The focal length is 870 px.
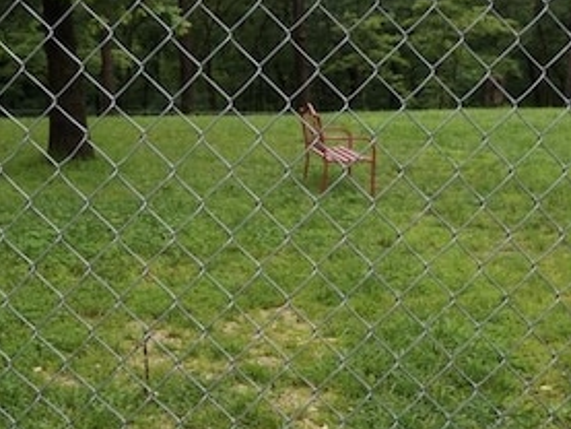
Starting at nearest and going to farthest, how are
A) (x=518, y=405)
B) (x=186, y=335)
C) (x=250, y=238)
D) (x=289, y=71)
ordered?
(x=518, y=405) → (x=186, y=335) → (x=250, y=238) → (x=289, y=71)

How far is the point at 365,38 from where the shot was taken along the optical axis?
23436 mm

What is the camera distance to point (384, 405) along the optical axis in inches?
127

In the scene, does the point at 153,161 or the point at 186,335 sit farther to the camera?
the point at 153,161

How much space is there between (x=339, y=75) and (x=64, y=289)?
964 inches

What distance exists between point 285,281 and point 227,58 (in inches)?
885

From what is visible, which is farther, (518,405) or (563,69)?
(563,69)

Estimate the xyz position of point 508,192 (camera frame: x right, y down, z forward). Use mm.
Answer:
(1952, -193, 7641)

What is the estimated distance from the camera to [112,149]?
10846mm

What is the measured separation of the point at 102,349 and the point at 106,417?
868mm

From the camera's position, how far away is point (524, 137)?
34.0 feet

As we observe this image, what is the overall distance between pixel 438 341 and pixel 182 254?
2260mm

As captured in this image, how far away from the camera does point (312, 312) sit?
4682 mm

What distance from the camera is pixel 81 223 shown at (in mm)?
6480

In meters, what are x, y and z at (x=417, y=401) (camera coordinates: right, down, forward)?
(0.48, 0.67, 3.20)

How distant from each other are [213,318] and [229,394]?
1083 mm

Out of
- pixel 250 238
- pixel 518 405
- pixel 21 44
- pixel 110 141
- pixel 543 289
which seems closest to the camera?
pixel 518 405

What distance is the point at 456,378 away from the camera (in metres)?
3.61

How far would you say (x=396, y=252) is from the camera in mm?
5842

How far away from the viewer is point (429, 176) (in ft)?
27.3

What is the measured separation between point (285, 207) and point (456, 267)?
201 centimetres

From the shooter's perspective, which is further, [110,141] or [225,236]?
[110,141]

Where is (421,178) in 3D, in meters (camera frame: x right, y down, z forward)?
(1.29, -0.35, 8.27)
